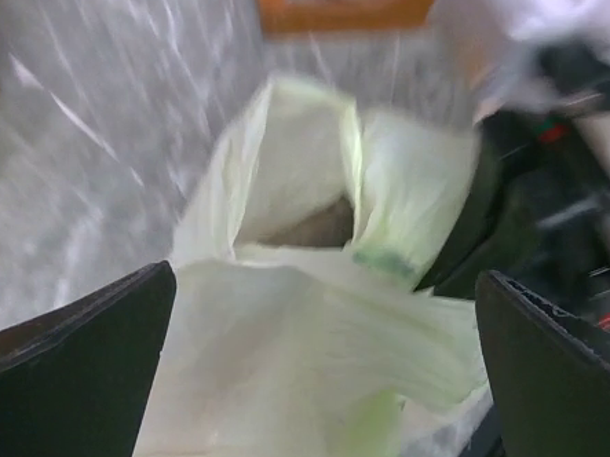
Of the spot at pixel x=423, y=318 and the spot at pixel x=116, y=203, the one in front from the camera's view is the spot at pixel x=423, y=318.
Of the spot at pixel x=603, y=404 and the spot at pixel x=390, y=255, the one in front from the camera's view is the spot at pixel x=603, y=404.
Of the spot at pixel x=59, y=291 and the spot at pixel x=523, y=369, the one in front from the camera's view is the spot at pixel x=523, y=369.
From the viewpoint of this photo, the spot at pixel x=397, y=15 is 43.4 cm away.
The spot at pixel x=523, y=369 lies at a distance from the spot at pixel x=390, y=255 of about 13.4 cm.
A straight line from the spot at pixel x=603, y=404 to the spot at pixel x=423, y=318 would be 16.4 cm long.
